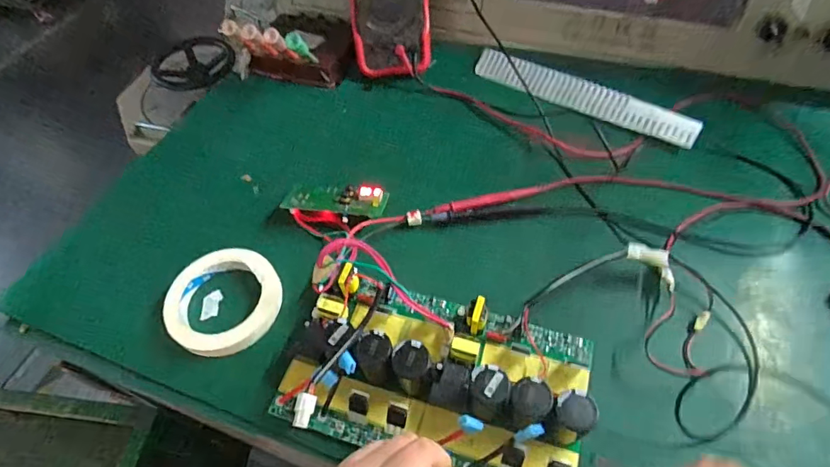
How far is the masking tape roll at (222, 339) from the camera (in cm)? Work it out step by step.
Edge pixels: (163, 302), (281, 302)
True size: about 11.2 cm
Size in pixels = 281 - 163 = 118 px
Focal length: about 470 px
Distance from the camera = focal length * true size / size in pixels = 470 * 11.2 / 118 = 44.6 cm
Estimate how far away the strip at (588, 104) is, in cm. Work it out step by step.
Edge pixels: (478, 58), (698, 136)
True size: about 28.9 cm
Size in pixels = sqrt((698 - 478)^2 + (136 - 58)^2) = 233 px
Distance from the camera = focal length * true size / size in pixels = 470 * 28.9 / 233 = 58.3 cm
